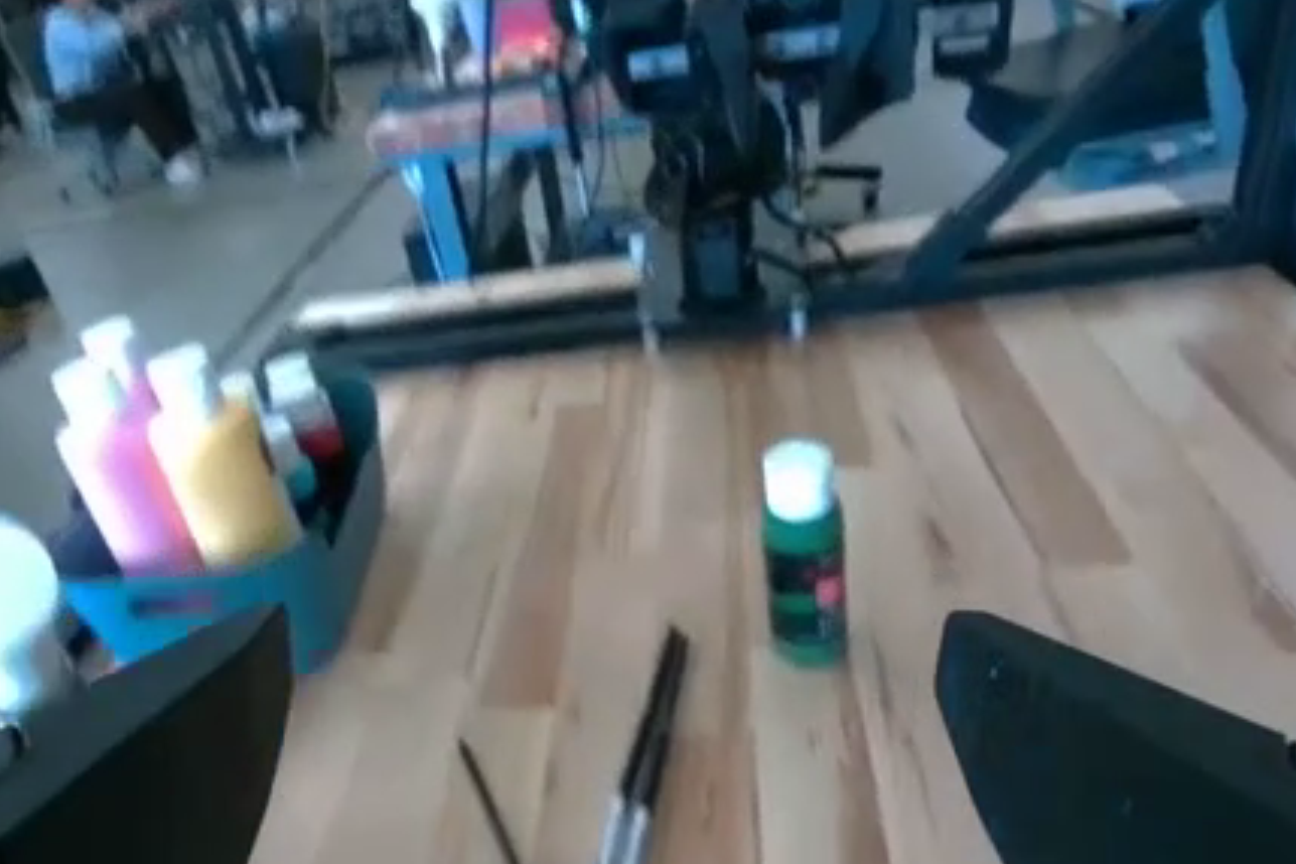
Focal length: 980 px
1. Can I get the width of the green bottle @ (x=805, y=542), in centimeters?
3.2 cm.
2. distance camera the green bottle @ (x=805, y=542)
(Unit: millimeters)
397 mm.
